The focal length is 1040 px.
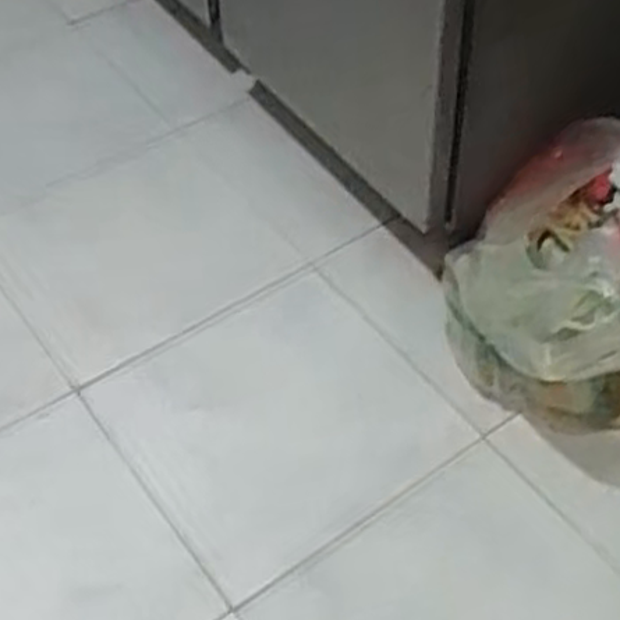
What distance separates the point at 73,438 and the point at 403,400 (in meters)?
0.447

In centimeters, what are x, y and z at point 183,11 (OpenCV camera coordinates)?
(-24.8, -58.4, 203.0)

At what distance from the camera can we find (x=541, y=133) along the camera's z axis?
66.02 inches

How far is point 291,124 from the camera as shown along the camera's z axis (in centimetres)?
177.7

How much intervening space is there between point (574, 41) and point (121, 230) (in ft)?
2.490

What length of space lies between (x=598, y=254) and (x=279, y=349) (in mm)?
507

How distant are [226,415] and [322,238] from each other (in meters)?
0.347

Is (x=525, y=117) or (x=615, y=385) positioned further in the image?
(x=525, y=117)

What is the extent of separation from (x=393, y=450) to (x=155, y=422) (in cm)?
32.7

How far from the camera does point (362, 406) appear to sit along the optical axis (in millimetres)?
1439

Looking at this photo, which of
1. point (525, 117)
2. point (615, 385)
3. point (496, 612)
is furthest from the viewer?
point (525, 117)

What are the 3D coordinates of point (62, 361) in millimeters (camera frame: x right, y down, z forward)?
(-346, 71, 1485)

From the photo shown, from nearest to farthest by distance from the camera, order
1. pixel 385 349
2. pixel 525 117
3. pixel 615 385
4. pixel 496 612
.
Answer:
pixel 496 612 < pixel 615 385 < pixel 385 349 < pixel 525 117

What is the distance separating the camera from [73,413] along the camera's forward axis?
1.444m

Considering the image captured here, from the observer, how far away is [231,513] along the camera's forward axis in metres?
1.325

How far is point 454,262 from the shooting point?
4.763ft

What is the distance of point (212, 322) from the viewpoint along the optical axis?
1.527 metres

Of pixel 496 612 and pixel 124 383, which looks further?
pixel 124 383

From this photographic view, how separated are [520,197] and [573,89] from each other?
31.6 centimetres

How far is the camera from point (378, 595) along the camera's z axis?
1241 millimetres

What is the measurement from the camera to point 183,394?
1460 millimetres

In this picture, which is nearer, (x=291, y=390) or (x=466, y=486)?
(x=466, y=486)

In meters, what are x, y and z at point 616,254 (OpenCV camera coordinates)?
(0.367, -0.066, 1.220)
